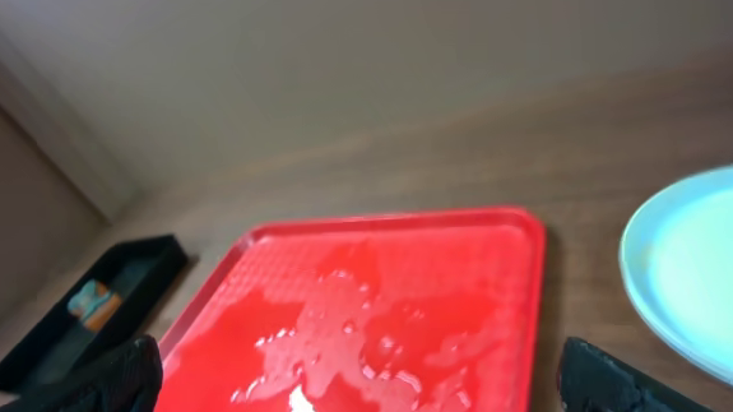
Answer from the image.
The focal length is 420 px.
[request] Is it the spot at 423,367 or the spot at 694,406 that's farther from the camera?
[reply] The spot at 423,367 is farther.
[request] distance the spot at 502,52 and the spot at 439,373
Answer in m.
[reply] Looks like 0.425 m.
[request] Next, the distance between the spot at 720,287 and the spot at 123,97. Answer in m.
[reply] Around 0.958 m.
[request] Could you estimate how far the spot at 439,373 is from the camera in m?
[reply] Roughly 0.315 m from the viewpoint.
[request] Estimate how far from the lens the spot at 88,35 is. Answer in m.
[reply] 0.748 m or so.
[request] Need the farther of the spot at 123,97 and the spot at 720,287 from the camera.
[reply] The spot at 123,97 is deeper.
